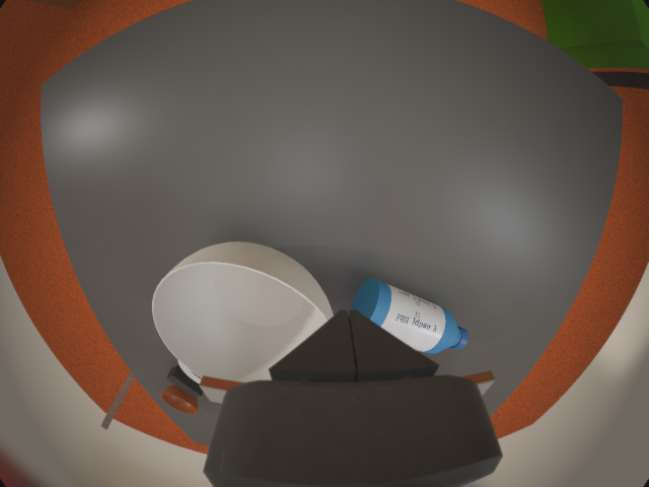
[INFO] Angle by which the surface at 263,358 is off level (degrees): 66
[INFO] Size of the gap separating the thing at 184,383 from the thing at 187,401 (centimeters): 1
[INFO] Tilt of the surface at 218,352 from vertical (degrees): 17
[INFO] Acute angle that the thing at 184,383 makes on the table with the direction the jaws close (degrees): 55
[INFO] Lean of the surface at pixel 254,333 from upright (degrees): 44
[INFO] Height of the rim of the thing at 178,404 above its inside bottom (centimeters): 4
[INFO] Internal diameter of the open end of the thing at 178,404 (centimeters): 8
